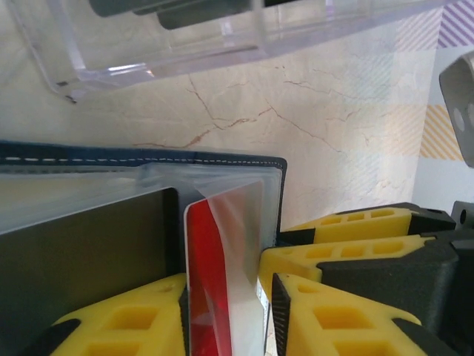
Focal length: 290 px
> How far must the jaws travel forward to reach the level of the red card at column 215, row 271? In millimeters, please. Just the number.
8
